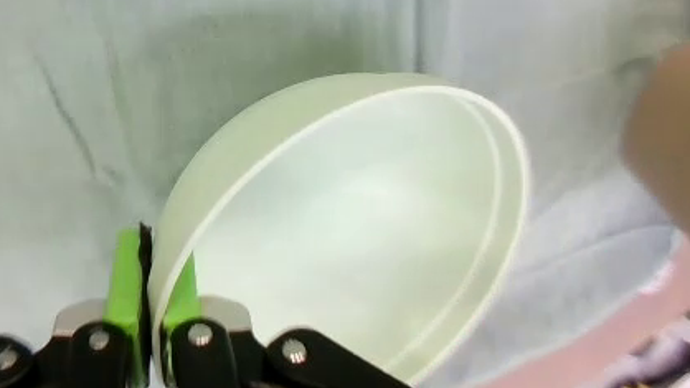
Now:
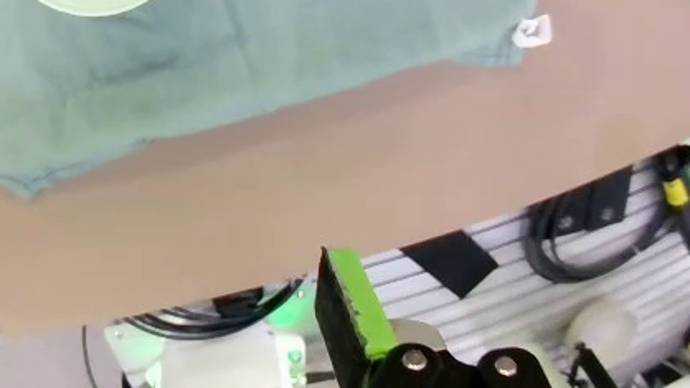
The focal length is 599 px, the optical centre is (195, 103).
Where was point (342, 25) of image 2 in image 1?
[513, 304]
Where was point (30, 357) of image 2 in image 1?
out of view
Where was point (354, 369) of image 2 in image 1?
on the gripper
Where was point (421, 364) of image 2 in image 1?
on the gripper
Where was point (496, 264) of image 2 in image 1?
out of view
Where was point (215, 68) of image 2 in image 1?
hidden
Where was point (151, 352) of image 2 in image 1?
out of view
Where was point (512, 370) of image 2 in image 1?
on the gripper
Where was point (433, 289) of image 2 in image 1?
out of view
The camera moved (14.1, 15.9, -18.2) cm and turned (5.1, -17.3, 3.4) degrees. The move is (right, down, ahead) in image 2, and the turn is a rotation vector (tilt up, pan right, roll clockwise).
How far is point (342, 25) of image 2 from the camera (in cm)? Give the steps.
In image 1: (513, 304)
Lens distortion: too large to triangulate
Depth by eye ≈ 37.3 cm
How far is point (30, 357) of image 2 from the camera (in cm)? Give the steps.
In image 1: out of view, so can't triangulate
Depth by eye ≈ 166.0 cm
